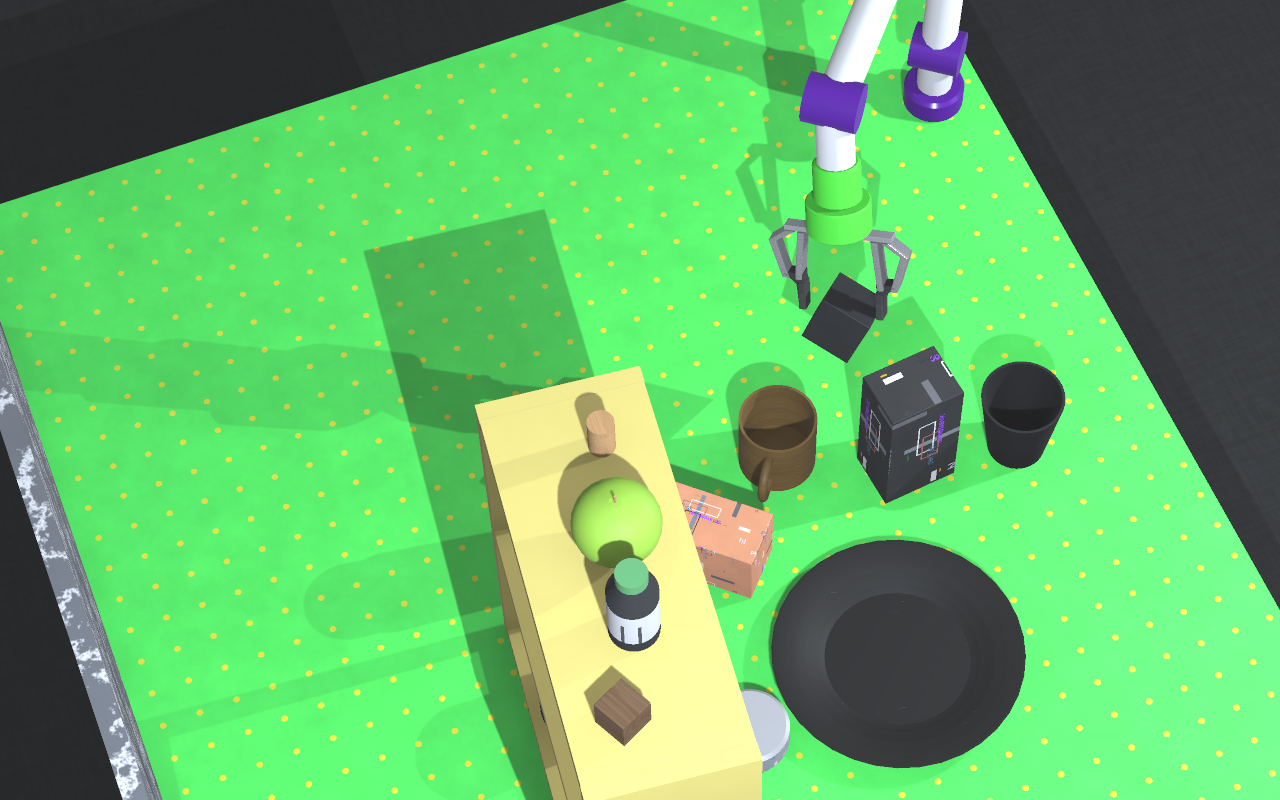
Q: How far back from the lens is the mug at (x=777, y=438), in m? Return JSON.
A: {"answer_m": 3.40}
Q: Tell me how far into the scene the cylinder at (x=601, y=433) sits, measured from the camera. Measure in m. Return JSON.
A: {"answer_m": 2.84}
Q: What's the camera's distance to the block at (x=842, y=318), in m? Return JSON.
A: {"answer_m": 3.28}
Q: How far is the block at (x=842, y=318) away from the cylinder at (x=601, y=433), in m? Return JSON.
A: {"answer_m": 0.52}
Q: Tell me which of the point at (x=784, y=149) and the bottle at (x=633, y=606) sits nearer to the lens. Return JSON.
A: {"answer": "bottle at (x=633, y=606)"}
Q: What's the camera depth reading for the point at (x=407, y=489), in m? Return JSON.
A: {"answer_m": 3.38}
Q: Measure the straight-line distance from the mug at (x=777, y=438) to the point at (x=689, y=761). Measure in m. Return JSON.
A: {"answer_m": 0.75}
